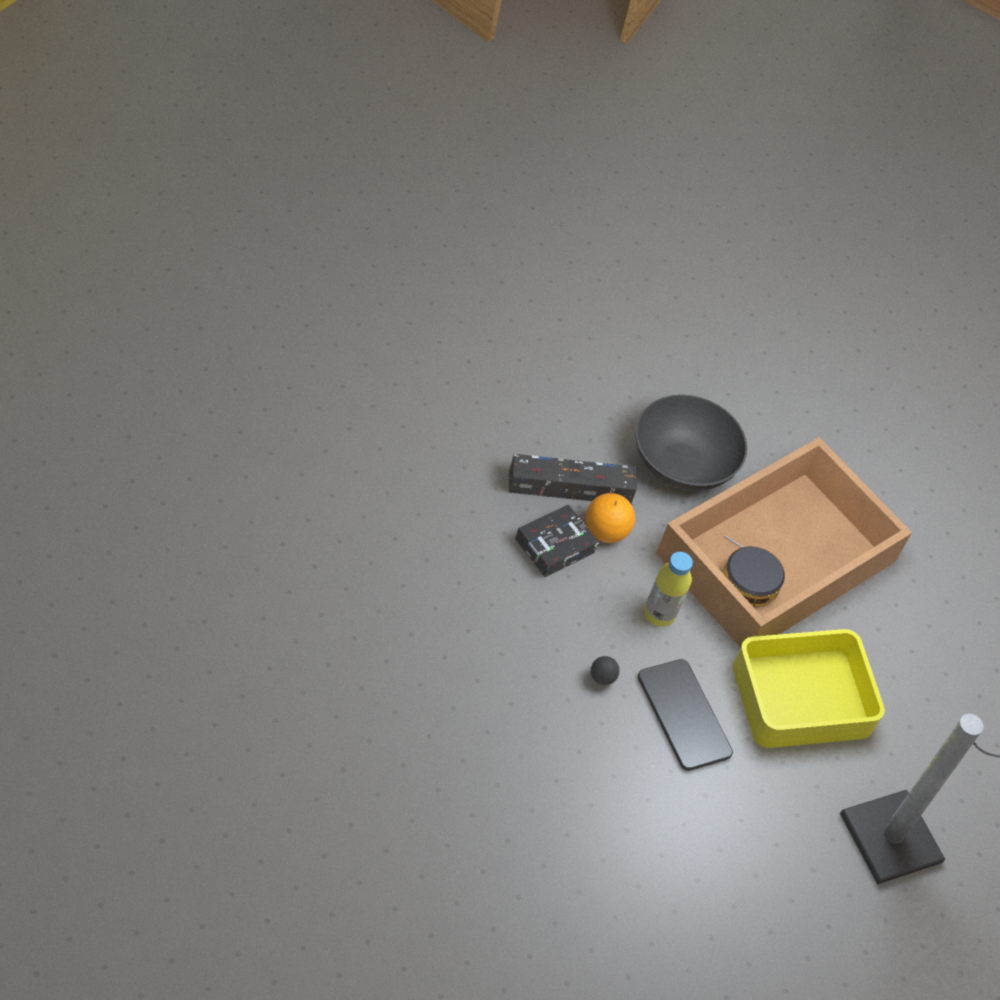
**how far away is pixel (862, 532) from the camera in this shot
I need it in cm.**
292 cm.

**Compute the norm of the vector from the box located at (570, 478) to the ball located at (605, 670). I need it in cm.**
32 cm.

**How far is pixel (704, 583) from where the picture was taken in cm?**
278 cm.

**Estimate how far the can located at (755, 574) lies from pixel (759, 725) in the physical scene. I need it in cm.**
24 cm.

